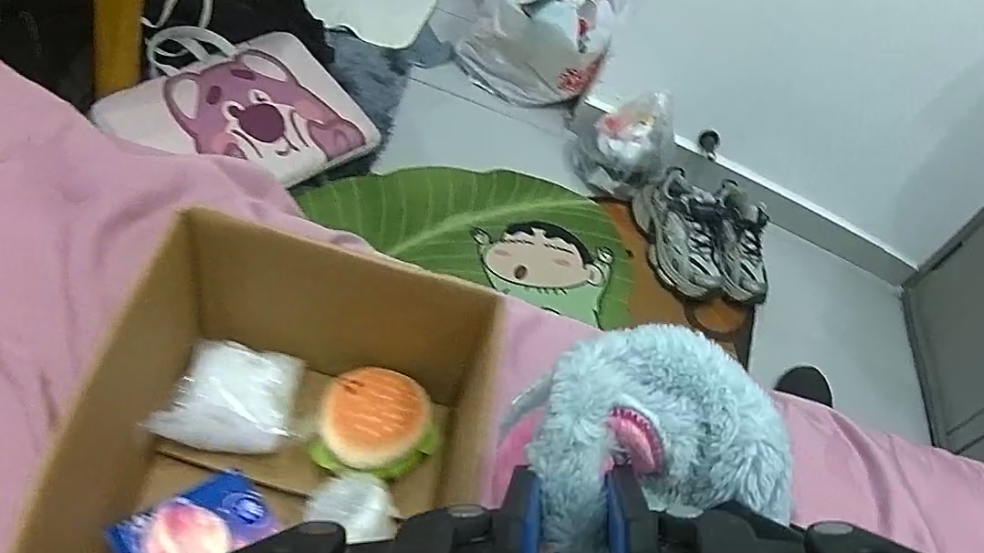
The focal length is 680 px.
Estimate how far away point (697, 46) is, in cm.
118.7
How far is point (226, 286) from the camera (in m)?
0.28
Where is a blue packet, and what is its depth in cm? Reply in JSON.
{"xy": [192, 527], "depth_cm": 23.9}
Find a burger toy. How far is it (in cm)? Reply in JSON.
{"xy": [376, 417], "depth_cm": 29.0}
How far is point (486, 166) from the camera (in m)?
1.16
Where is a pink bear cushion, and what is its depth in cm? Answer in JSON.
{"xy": [245, 125], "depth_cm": 85.3}
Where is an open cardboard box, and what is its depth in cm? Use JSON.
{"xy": [127, 339], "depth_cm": 22.5}
